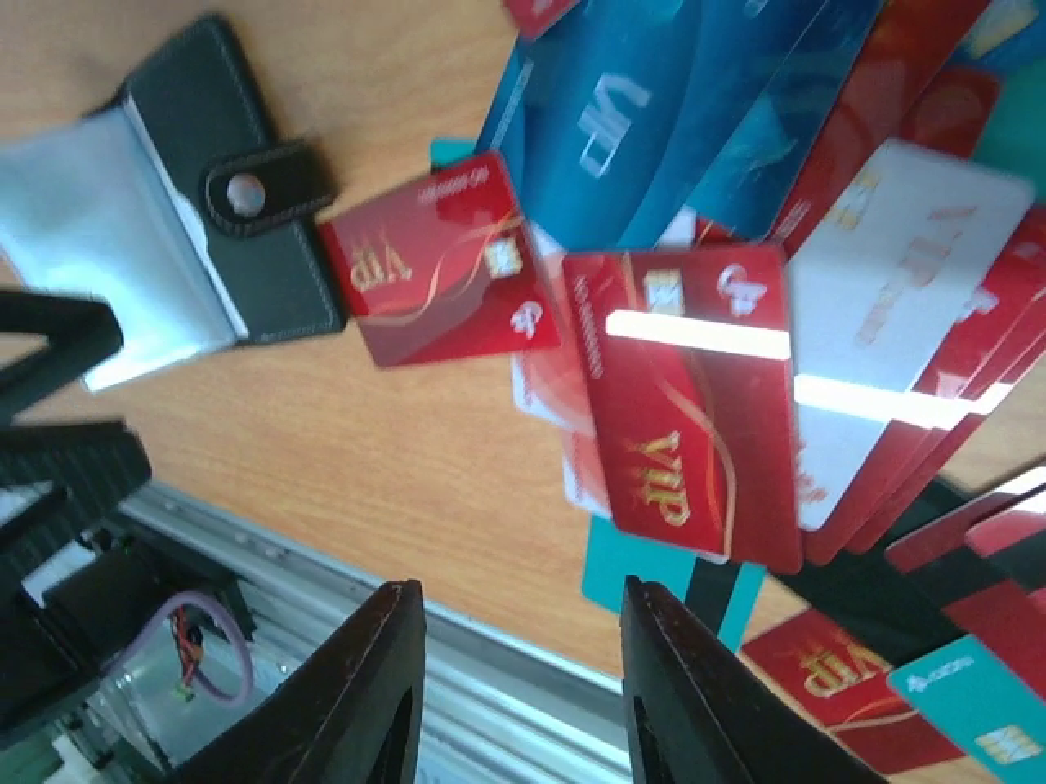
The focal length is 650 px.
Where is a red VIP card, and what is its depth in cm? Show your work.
Pixel: (433, 257)
Edges: (407, 185), (470, 355)
Size in the image = sqrt((470 - 407)^2 + (355 - 185)^2) = 181 px
Real size: about 5.3 cm
Distance from the camera = focal length * real size / size in the image = 650 * 5.3 / 181 = 19.0 cm
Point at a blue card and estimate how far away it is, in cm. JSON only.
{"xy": [960, 686], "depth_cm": 15.5}
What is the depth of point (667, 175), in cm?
13.5
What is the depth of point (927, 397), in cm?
12.7
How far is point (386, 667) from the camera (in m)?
0.077
